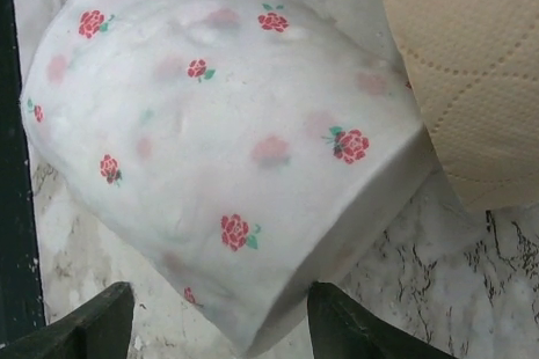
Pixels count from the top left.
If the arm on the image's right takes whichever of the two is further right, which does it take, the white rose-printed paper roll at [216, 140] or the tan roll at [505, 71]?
the tan roll
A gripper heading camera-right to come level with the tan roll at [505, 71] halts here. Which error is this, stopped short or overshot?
stopped short
